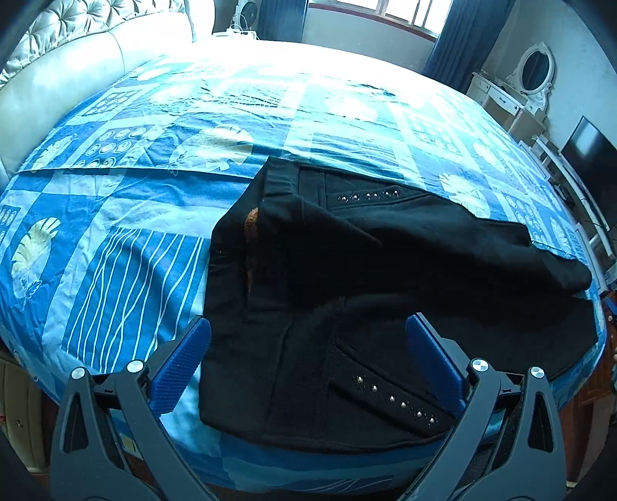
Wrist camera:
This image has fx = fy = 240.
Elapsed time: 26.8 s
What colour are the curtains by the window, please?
The curtains are dark blue.

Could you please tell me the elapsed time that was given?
26.8 seconds

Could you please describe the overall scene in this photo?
A dark garment with rows of metal studs is spread out on a bed in a bedroom, with two gripper fingers reaching in from the bottom of the view. The bed has a patterned cover and a tufted headboard on the left. A window with curtains, an oval mirror and a dark screen can be seen in the background.

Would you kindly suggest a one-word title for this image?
Bedroom

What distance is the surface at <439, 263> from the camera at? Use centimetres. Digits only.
19.0

